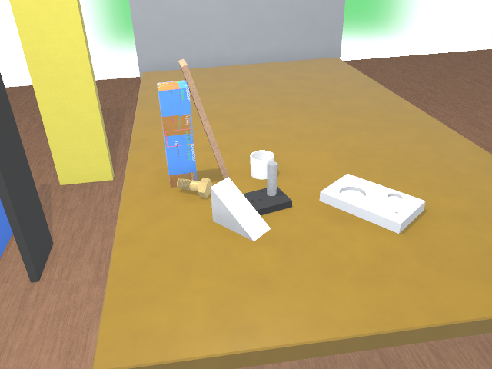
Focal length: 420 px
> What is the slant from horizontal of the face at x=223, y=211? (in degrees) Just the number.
89
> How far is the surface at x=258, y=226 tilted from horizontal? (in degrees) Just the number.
37
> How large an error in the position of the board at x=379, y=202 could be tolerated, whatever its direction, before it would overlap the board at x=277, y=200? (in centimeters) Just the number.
5.4
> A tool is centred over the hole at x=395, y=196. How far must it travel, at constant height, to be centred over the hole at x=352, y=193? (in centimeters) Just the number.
7.0
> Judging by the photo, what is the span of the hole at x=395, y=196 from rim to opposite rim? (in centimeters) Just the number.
2.3
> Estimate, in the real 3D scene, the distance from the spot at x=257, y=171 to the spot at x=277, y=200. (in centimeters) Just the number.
10.8
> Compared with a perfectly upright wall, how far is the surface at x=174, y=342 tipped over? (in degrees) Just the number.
90
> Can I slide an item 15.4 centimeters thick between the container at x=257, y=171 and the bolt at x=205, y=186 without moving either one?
no
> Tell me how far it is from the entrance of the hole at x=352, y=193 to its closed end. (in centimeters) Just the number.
0.7
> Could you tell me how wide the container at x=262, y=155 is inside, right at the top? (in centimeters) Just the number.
4.1
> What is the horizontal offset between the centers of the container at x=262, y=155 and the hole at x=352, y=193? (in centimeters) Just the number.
19.1
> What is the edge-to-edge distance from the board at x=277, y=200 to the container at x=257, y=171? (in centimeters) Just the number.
5.2
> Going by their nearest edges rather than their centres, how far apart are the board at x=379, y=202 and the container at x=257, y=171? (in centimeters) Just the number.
12.1
